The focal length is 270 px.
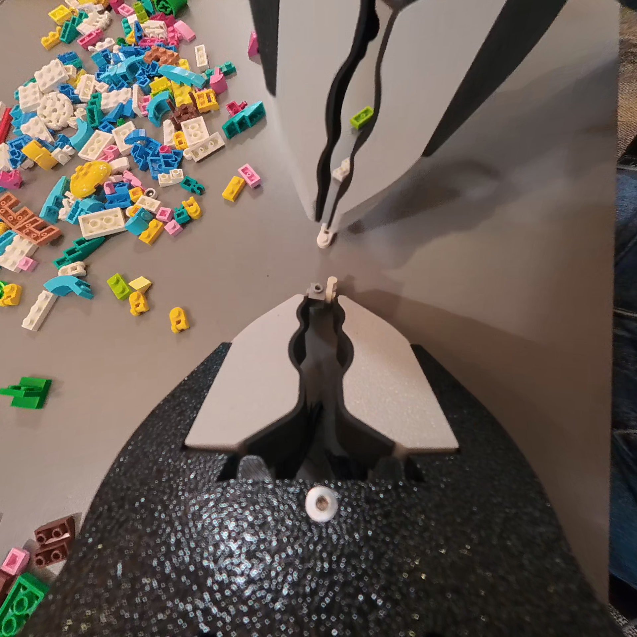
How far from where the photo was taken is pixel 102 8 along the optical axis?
24.0cm

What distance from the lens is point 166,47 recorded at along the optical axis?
0.22 meters

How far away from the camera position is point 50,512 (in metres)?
0.13

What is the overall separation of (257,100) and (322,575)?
25.7cm

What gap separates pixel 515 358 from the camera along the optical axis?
5.12 inches

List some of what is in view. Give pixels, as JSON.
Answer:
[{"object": "white brick", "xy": [341, 169]}, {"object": "lime brick", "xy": [361, 116]}]

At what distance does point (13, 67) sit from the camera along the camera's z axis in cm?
23.5

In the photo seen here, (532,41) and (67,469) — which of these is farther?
(67,469)

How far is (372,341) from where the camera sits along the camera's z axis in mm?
97

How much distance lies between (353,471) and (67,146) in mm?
287

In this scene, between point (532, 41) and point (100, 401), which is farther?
point (100, 401)

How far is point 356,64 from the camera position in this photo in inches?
3.89

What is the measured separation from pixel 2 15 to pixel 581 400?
1.832ft

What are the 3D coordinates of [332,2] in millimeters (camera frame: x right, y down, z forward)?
(4, -96, 81)

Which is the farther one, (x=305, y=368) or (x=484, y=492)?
(x=305, y=368)

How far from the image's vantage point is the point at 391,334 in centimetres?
10.0

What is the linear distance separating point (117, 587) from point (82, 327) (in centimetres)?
16.5

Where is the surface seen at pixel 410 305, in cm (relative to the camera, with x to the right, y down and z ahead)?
(4.9, -0.7, 14.3)
